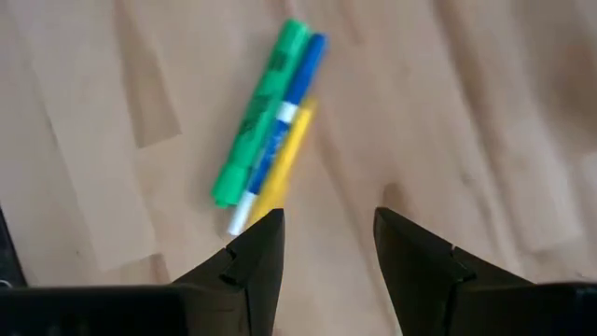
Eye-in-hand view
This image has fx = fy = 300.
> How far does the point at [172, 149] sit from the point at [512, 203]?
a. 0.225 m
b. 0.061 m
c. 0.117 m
a. 0.225 m
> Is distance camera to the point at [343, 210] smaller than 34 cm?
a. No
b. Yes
b. Yes
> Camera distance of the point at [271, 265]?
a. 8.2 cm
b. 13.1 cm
a. 8.2 cm
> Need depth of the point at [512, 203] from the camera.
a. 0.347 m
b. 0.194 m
b. 0.194 m
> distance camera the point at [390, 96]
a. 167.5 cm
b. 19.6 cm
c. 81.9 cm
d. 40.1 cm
b. 19.6 cm
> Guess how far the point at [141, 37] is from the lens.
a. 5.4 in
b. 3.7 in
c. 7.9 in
c. 7.9 in
